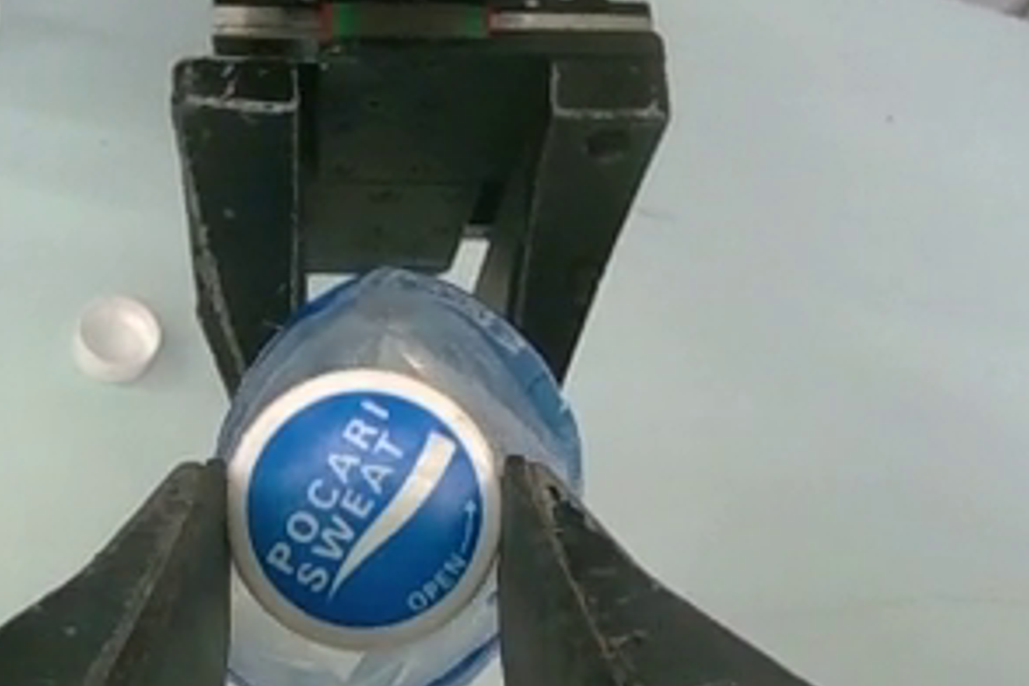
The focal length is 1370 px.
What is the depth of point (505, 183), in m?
0.271
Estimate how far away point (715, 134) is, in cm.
71.2
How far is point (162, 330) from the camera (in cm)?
52.6
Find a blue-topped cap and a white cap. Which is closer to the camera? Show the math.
Blue-topped cap: at (365, 481), depth: about 13.4 cm
White cap: at (117, 334), depth: about 51.1 cm
Depths: 13.4 < 51.1
Answer: blue-topped cap
